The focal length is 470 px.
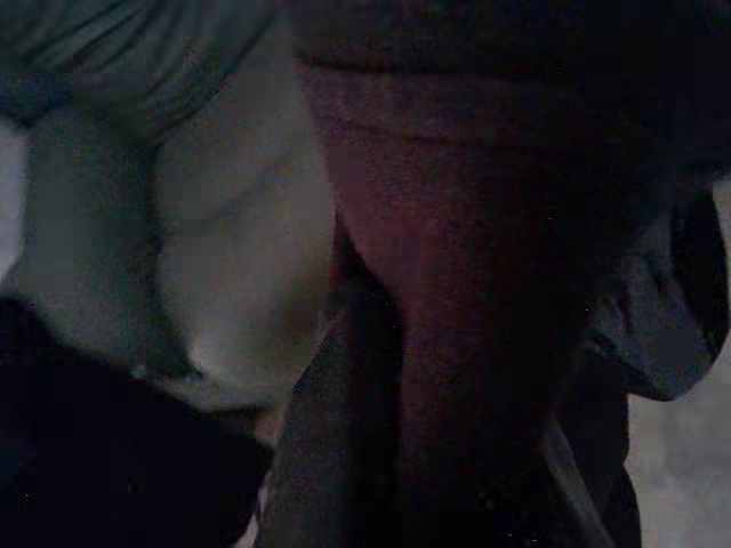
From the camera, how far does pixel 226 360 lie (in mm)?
614

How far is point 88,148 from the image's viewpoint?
79.3 centimetres

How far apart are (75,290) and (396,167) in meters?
0.682

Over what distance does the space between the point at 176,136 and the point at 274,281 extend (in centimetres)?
42.8

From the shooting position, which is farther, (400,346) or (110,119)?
(110,119)

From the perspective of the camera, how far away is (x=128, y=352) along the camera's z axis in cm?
58.4

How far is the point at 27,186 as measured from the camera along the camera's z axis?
76.1cm

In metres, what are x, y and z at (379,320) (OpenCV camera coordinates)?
(0.002, 0.007, 0.067)

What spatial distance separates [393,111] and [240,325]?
0.558 m

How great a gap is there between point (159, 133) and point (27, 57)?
0.714ft

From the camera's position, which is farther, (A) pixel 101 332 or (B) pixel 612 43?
(A) pixel 101 332

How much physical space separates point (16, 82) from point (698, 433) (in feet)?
3.958

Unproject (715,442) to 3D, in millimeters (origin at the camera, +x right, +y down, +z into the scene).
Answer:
(471, 228, 615)

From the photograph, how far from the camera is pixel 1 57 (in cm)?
75.7

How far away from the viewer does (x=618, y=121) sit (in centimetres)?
5.6

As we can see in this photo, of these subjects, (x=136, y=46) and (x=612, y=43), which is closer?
(x=612, y=43)

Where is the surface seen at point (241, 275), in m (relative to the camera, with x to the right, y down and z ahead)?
(-0.157, 0.003, 0.577)

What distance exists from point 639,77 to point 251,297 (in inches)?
21.45

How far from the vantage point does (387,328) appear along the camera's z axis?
0.066 m

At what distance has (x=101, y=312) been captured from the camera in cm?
59.9

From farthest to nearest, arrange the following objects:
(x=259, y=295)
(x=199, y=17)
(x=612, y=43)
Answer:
(x=199, y=17) > (x=259, y=295) > (x=612, y=43)

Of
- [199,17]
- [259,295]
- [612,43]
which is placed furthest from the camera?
[199,17]

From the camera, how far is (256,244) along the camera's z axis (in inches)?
22.69
